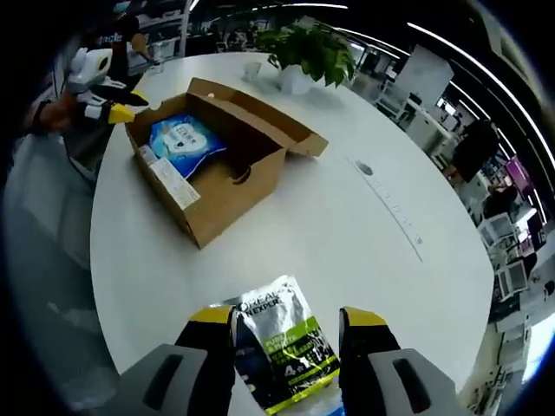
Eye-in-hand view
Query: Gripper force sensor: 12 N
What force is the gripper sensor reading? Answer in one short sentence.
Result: The gripper force sensor reads 12 N.
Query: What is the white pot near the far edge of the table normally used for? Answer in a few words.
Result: Holding a plant
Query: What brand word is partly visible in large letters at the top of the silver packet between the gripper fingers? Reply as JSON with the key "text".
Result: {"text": "OREAL"}
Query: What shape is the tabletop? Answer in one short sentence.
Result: The tabletop has a rounded shape.
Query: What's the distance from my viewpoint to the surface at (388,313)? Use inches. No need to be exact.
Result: Close to 9 in.
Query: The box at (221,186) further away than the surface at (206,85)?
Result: no
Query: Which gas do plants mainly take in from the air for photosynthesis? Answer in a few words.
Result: Carbon dioxide
